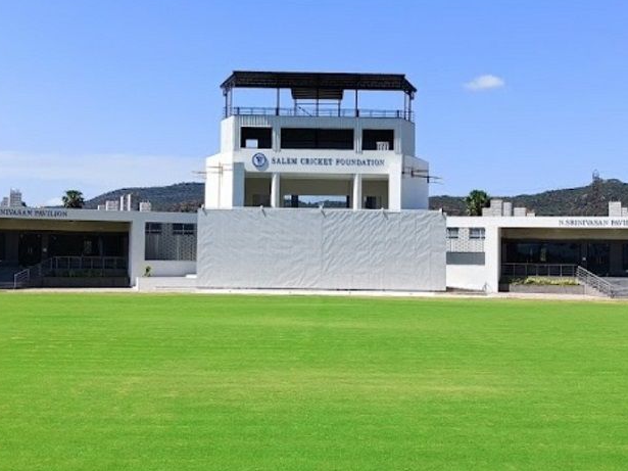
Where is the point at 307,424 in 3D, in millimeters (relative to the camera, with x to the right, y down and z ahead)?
(-76, 2350, 9821)

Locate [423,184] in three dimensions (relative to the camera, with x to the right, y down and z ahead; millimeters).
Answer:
(7821, -3660, 56065)

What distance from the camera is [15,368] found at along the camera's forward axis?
1382cm

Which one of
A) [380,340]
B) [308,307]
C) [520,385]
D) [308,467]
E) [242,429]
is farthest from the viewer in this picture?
[308,307]

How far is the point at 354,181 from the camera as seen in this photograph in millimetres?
53522

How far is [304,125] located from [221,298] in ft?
62.9

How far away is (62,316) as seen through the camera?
25.5 m

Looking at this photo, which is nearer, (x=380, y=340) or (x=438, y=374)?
(x=438, y=374)

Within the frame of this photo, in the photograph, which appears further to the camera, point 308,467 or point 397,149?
point 397,149

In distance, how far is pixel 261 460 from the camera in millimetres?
8162

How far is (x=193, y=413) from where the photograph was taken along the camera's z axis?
1044 cm

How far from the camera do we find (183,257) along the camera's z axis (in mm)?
52476

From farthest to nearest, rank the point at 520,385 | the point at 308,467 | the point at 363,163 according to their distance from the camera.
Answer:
the point at 363,163
the point at 520,385
the point at 308,467

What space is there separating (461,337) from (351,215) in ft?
91.7

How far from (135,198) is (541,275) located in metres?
28.6

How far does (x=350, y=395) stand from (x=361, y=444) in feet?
9.44

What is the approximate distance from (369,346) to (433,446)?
30.7ft

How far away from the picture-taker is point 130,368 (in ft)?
46.3

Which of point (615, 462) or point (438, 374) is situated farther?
point (438, 374)

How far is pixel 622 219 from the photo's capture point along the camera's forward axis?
50.6m

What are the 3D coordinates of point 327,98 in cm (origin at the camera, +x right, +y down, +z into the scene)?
(93, -958, 5465)

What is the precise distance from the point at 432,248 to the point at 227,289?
12716mm

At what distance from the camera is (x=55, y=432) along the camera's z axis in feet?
30.3
